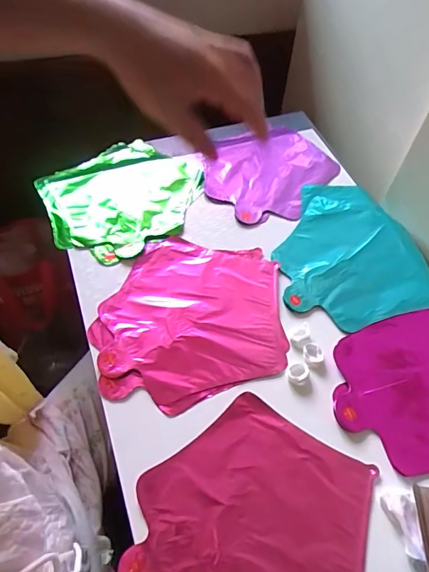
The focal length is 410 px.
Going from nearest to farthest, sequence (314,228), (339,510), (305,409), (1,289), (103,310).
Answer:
1. (339,510)
2. (305,409)
3. (103,310)
4. (314,228)
5. (1,289)

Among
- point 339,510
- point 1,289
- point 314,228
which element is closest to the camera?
point 339,510

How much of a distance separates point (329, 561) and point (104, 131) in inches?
32.09

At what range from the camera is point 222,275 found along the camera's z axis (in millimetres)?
587

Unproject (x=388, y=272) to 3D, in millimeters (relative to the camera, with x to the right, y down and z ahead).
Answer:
(255, -20, 600)

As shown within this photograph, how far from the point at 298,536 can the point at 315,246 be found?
0.385 m

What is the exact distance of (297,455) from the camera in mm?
455

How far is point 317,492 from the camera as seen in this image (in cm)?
43.5

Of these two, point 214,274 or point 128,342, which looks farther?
point 214,274

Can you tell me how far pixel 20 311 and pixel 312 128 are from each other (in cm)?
86.2

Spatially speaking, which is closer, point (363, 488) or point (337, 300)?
point (363, 488)

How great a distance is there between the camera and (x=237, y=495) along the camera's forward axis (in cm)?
43.2

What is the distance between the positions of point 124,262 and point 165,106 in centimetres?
32.3

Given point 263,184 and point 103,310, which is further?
point 263,184

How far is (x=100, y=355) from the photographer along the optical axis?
50.3 centimetres

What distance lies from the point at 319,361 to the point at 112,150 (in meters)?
0.541

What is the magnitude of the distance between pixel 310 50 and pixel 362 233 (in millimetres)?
706

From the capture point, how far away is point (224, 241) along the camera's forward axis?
2.020 ft

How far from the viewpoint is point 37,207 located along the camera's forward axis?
3.522 feet

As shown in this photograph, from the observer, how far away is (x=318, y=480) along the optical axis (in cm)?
44.1

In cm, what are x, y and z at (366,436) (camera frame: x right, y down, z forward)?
(17.4, 17.3, 46.9)

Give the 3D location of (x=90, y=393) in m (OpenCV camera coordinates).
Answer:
(-0.207, 0.179, 0.682)

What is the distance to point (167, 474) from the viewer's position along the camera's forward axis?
438 millimetres
